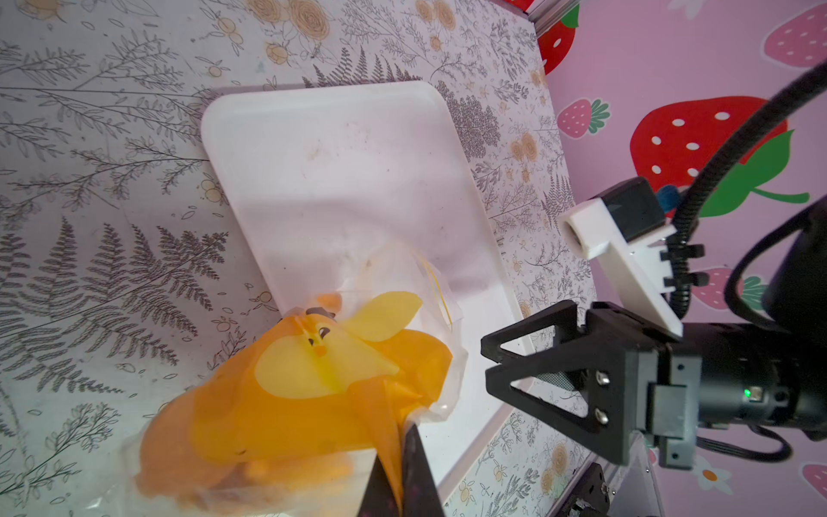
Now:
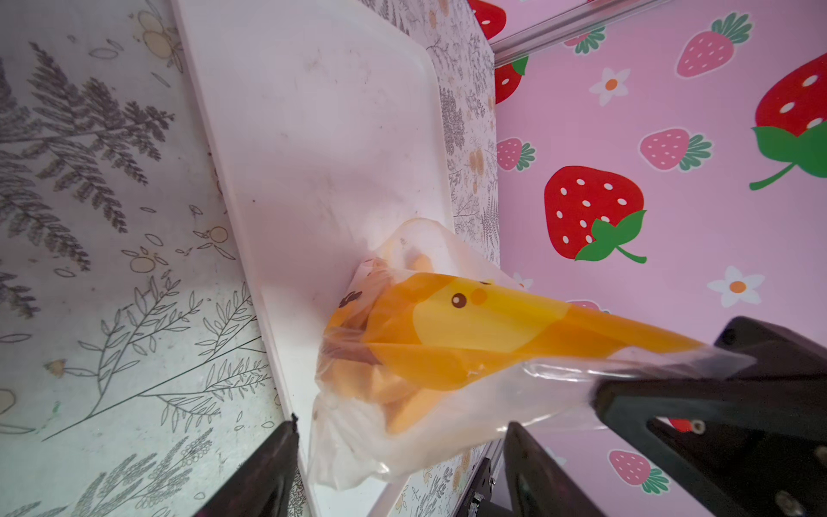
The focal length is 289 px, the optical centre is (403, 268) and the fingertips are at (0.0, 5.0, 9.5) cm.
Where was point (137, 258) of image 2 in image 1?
[220, 323]
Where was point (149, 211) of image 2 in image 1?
[222, 294]
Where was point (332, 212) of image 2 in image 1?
[349, 256]
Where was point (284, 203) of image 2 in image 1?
[308, 262]
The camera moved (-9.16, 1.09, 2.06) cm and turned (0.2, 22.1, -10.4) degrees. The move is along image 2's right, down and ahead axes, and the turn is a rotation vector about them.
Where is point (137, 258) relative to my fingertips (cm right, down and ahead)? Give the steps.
Match in image 1: (220, 323)
Lens distortion: small
Without the rotation = (220, 323) rotated by (-0.2, -22.1, 10.4) degrees = (-14, 287)
Shift in x = -14 - 137 = -151 px
Pixels from centre = -14 - 403 = -417 px
Depth = (focal length × move right - pixels from centre × move ahead) / shift = (289 × (-9.16) - (-417) × 2.06) / (-151) = (-2647.24 - (-859.02)) / (-151) = -1788.22 / (-151) = 11.8 cm
Right of the camera = (x - centre x) × depth / focal length = (137 - 403) × 11.8 / 289 = -10.9 cm
Down from the camera = (y - centre y) × depth / focal length = (258 - 268) × 11.8 / 289 = -0.4 cm
From the fingertips = (right, down, depth) - fingertips = (-10.9, -0.4, 11.8) - (0.0, 5.0, 9.5) = (-10.9, -5.4, 2.3) cm
Would closing now pinch that exact spot? no
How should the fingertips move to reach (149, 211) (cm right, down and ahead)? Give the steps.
Match in image 1: (222, 294)
Lens distortion: small
Without the rotation = (222, 294) rotated by (-0.2, -22.1, 10.4) degrees = (0, 246)
Shift in x = 0 - 149 = -149 px
Pixels from centre = 0 - 403 = -403 px
Depth = (focal length × move right - pixels from centre × move ahead) / shift = (289 × (-9.16) - (-403) × 2.06) / (-149) = (-2647.24 - (-830.18)) / (-149) = -1817.06 / (-149) = 12.2 cm
Right of the camera = (x - centre x) × depth / focal length = (149 - 403) × 12.2 / 289 = -10.7 cm
Down from the camera = (y - centre y) × depth / focal length = (211 - 268) × 12.2 / 289 = -2.4 cm
From the fingertips = (right, down, depth) - fingertips = (-10.7, -2.4, 12.2) - (0.0, 5.0, 9.5) = (-10.7, -7.4, 2.7) cm
Would closing now pinch that exact spot? no
